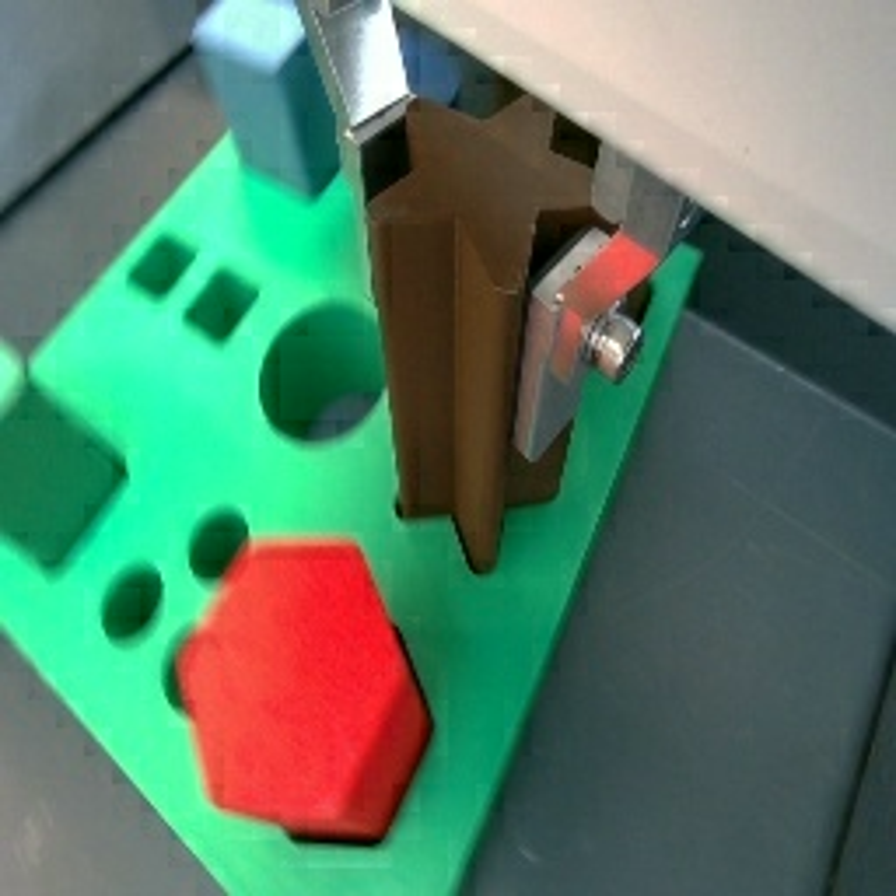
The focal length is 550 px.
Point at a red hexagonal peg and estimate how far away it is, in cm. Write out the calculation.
Pixel: (299, 687)
Edges: (195, 723), (412, 666)
Span in the image = sqrt((412 - 195)^2 + (723 - 666)^2) = 224 px
Actual span ≈ 4.9 cm
Depth = focal length * actual span / span in the image = 550 * 4.9 / 224 = 12.0 cm
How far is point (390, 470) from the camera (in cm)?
20.0
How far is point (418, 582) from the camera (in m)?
0.183
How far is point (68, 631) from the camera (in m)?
0.187
